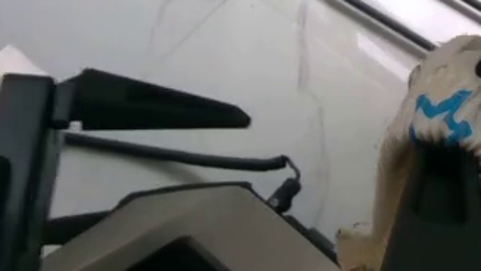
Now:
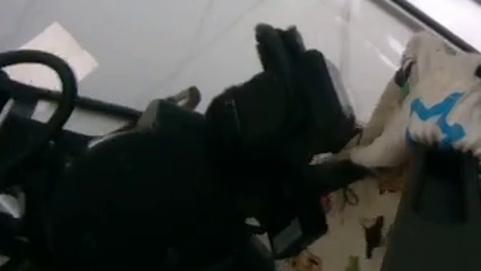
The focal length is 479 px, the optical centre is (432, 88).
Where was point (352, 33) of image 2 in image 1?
[309, 38]
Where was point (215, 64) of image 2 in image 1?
[169, 80]
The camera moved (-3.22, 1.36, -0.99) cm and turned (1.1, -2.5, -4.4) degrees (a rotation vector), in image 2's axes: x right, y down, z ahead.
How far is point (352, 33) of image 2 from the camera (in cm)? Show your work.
In image 1: (309, 38)
Lens distortion: small
Without the rotation = (309, 38) rotated by (-1.1, 2.5, 4.4) degrees = (335, 39)
Disparity in x = 335 - 352 = -17 px
Pixels from centre = 335 - 432 = -97 px
Depth = (focal length * move right - pixels from centre * move ahead) / disparity = (479 * (-3.22) - (-97) * (-0.99)) / (-17) = (-1542.38 - 96.03) / (-17) = -1638.41 / (-17) = 96.4 cm
